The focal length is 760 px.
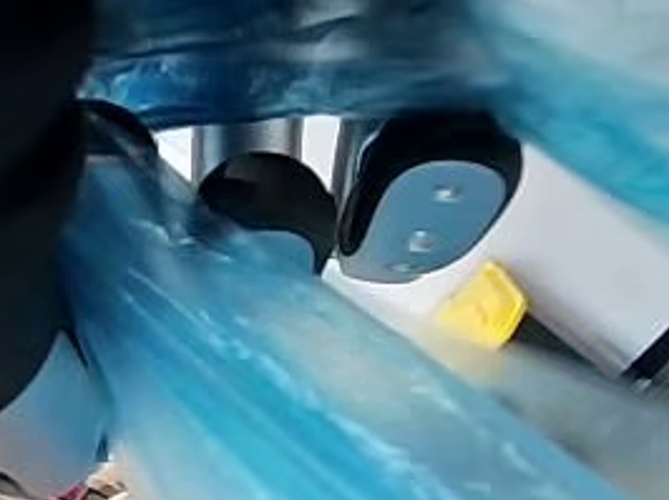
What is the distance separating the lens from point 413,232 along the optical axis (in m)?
0.11

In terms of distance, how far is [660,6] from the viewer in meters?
0.10

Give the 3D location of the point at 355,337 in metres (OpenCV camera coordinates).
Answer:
(0.002, 0.011, 0.092)

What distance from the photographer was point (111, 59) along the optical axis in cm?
8.7

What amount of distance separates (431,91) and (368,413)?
0.04 m

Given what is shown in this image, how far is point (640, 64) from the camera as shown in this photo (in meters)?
0.10

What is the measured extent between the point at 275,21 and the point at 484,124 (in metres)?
0.03

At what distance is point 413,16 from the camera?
0.09 meters

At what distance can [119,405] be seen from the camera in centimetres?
8.4

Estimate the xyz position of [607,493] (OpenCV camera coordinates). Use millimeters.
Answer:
(29, 27, 91)

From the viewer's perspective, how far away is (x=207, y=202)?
98 millimetres

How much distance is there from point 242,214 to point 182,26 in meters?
0.03

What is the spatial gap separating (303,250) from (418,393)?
0.02m

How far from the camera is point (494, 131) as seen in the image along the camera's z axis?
9.9 cm

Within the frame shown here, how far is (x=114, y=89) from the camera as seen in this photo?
0.09 metres

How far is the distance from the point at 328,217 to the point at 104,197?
3.1 cm

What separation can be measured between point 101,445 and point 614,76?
7.5 cm

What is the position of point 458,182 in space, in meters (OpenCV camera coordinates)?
(0.015, -0.009, 0.102)
